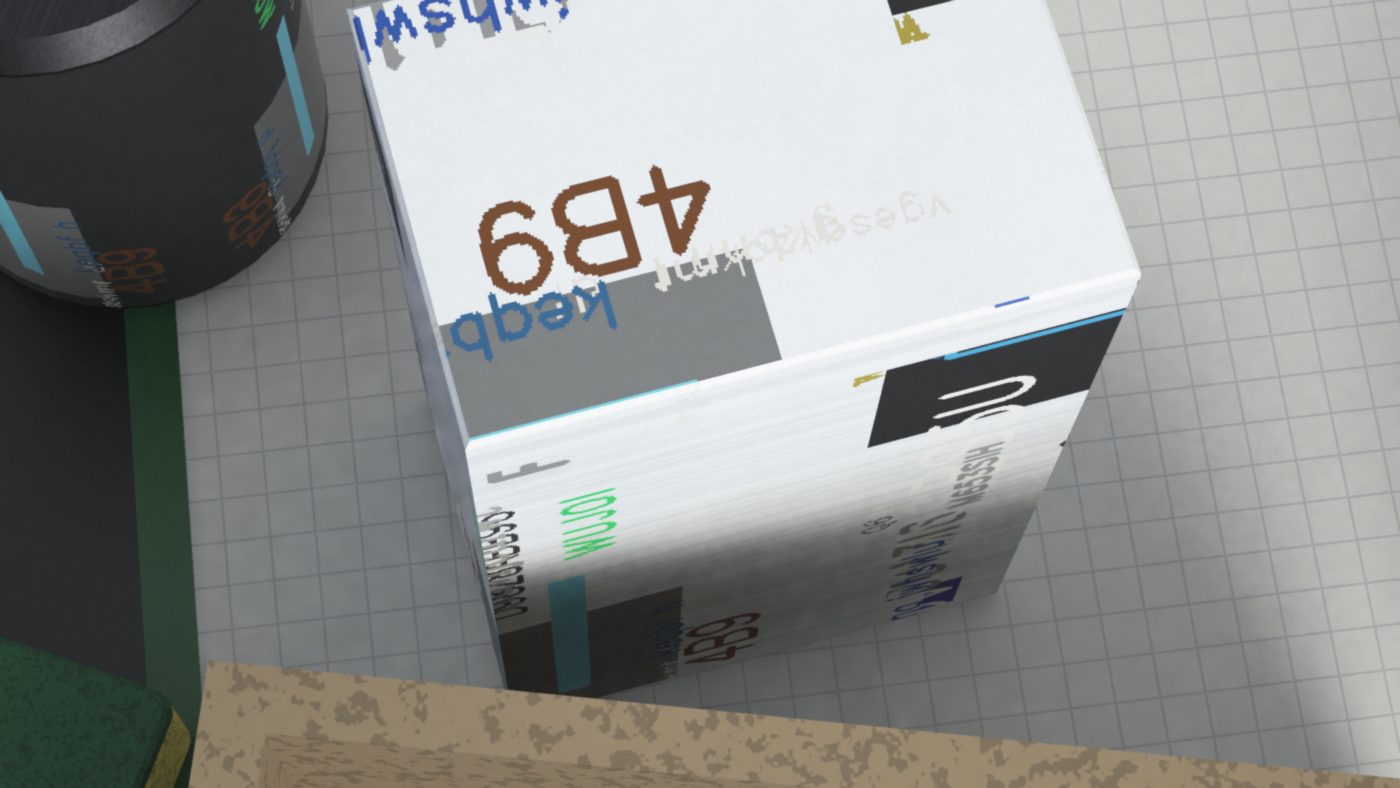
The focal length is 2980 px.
Report the depth value at the surface at (265, 61). Measure in meters. 0.494
The surface at (489, 609) to the box at (738, 308), how far (meters)? 0.115
Tell which is farther away: the surface at (489, 609) or the box at (738, 308). surface at (489, 609)
Does the surface at (1324, 486) lie beyond 0.7 metres of the camera? (Y/N) N
Need to know the nearer one: the surface at (471, 189) or the surface at (451, 448). surface at (471, 189)
